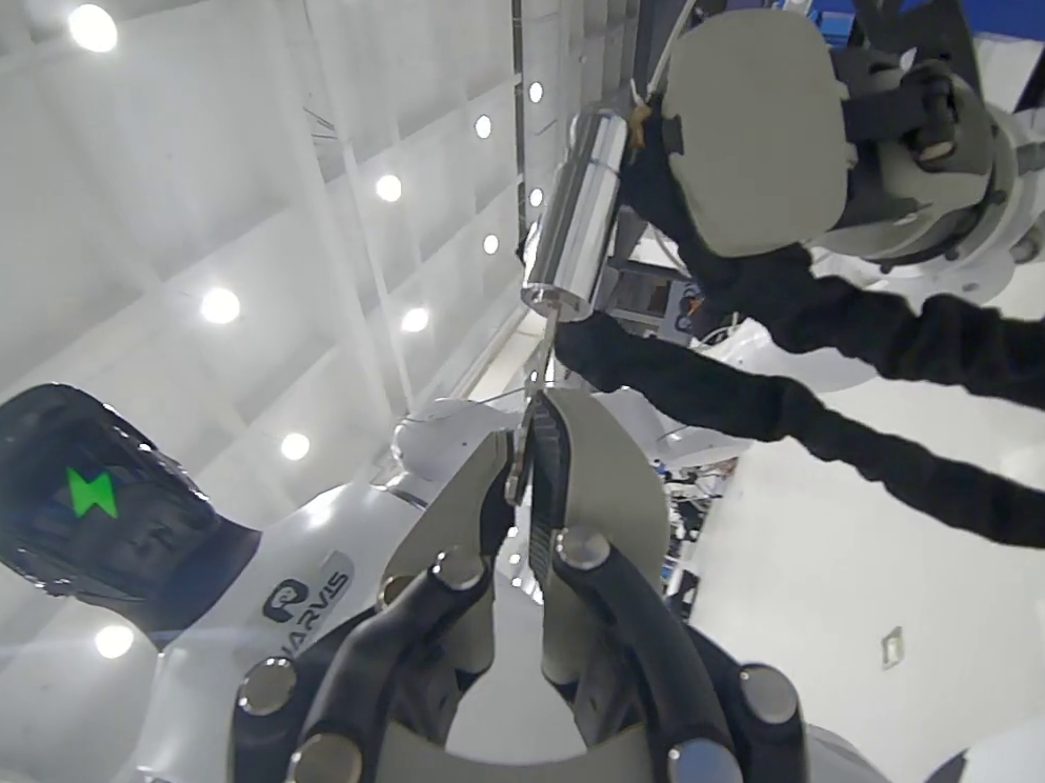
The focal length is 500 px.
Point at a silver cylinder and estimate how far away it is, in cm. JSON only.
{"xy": [571, 206], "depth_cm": 11.7}
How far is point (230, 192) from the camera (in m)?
2.974
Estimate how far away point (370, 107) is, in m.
3.957
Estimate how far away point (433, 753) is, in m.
0.060
